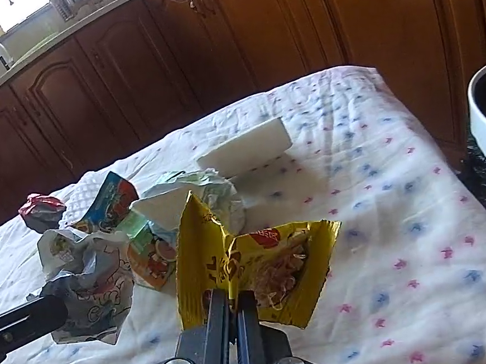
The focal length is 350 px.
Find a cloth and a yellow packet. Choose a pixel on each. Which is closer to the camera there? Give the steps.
Cloth: pixel (429, 304), depth ≈ 15.8 cm
Yellow packet: pixel (283, 261), depth ≈ 12.7 cm
Compare the depths: 12.7 < 15.8
Answer: yellow packet
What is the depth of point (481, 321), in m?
0.133
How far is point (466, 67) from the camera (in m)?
0.567
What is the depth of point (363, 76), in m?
0.393
